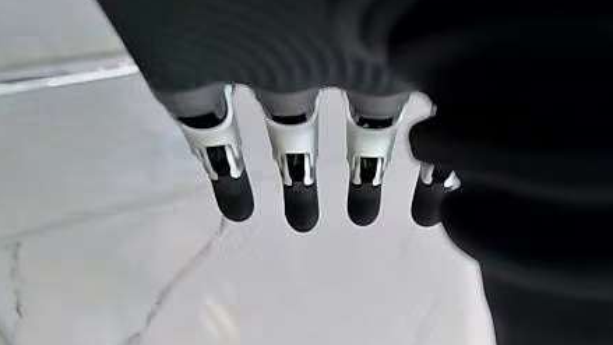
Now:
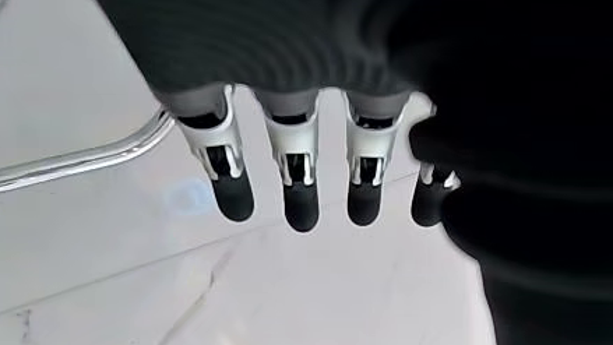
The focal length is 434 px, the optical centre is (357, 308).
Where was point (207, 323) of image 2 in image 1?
[213, 271]
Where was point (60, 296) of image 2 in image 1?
[54, 229]
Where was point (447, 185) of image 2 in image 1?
on the gripper
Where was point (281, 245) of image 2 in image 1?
hidden
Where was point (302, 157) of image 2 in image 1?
on the gripper
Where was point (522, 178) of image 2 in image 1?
on the gripper
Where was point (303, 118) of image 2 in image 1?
on the gripper
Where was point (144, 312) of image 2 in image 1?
[146, 254]
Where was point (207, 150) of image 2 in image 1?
on the gripper
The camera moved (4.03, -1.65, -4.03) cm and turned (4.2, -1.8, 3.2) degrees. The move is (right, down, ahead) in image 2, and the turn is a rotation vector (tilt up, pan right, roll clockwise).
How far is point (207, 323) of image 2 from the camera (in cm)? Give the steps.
Match in image 1: (213, 271)
Lens distortion: small
With the camera's turn undone = (213, 271) rotated by (-4.2, 1.8, -3.2) degrees = (227, 311)
Disparity in x = 227 − 207 = 20 px
Pixels from centre = 227 − 357 = -130 px
Depth = (focal length × move right − pixels from centre × move ahead) / disparity = (434 × 4.03 − (-130) × (-4.03)) / 20 = (1749.02 − 523.9) / 20 = 1225.12 / 20 = 61.3 cm
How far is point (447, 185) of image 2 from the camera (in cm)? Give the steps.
Match in image 1: it moves with the camera, so can't triangulate
Depth ≈ 14.8 cm
